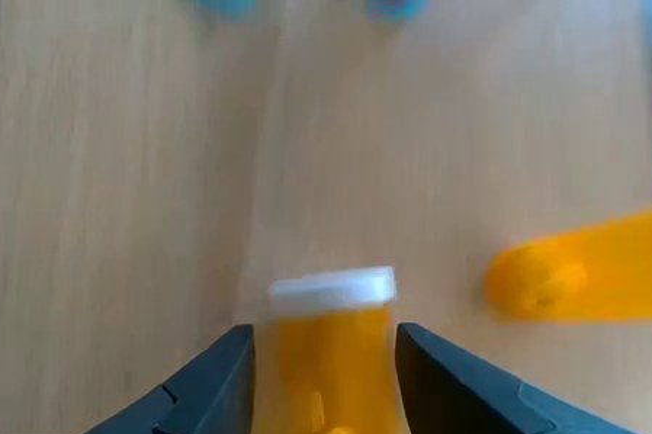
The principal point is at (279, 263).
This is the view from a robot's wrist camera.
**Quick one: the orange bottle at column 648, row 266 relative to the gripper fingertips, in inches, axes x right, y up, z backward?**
(2.2, 0.7, 0.9)

